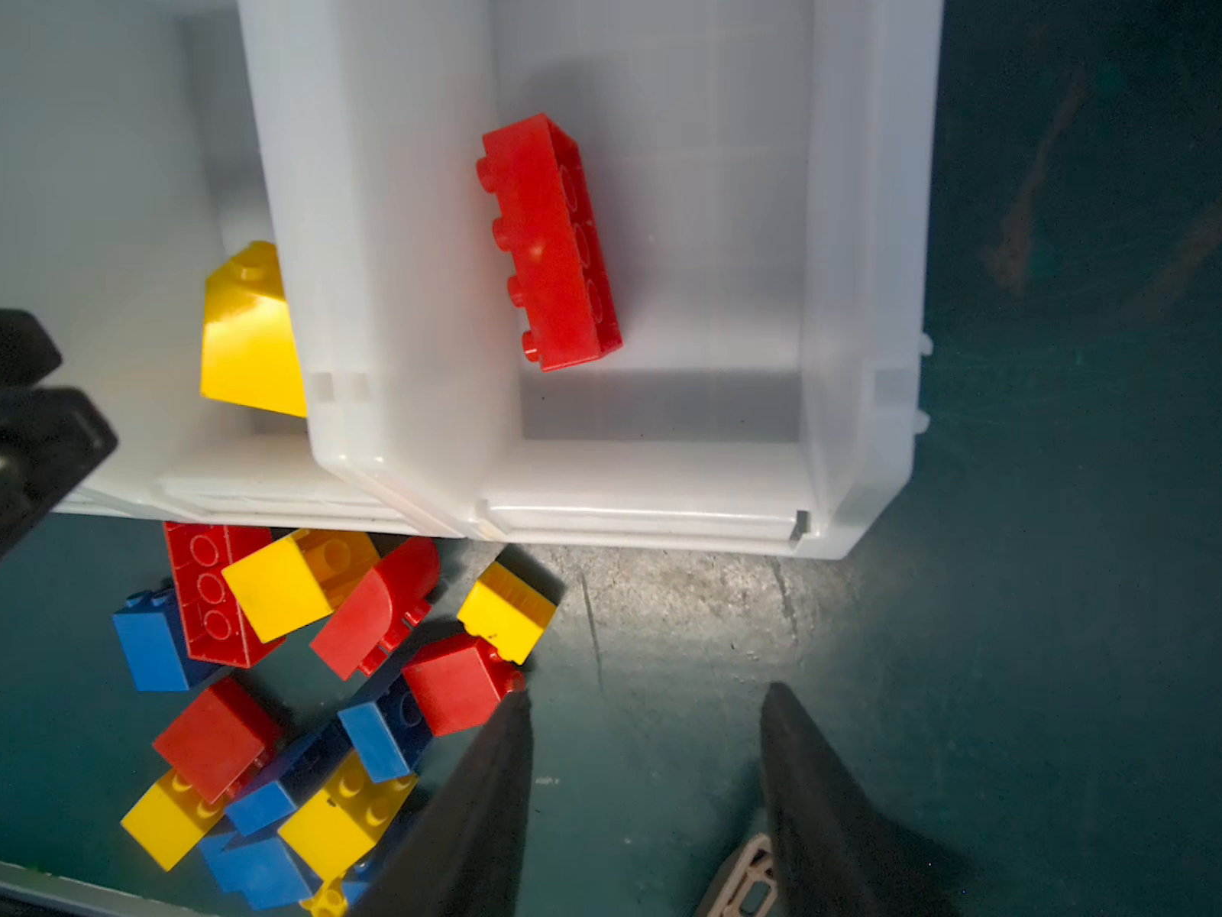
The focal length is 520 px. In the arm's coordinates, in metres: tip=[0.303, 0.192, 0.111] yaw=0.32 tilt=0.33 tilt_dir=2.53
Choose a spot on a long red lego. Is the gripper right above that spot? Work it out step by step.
Long red lego: pixel (549, 241)
Going straight down, the gripper lands at: (684, 518)
Error right in the picture ≈ -0.035 m
Error up in the picture ≈ 0.088 m
Picture right, in the arm's axes = (cos(yaw), sin(yaw)) = (cos(0.32), sin(0.32)) = (0.949, 0.315)
Picture up, in the arm's axes = (-sin(yaw), cos(yaw)) = (-0.315, 0.949)
Move = error right × picture right + error up × picture up = -0.035 × (0.949, 0.315) + 0.088 × (-0.315, 0.949) = (-0.061, 0.072) m
New position = tip + move = (0.303, 0.192) + (-0.061, 0.072) = (0.242, 0.264) m
Length of the move = √((-0.061)² + 0.072²) = 0.094 m
Lined up (within 0.02 m)? 0.094 ≥ 0.02, so no
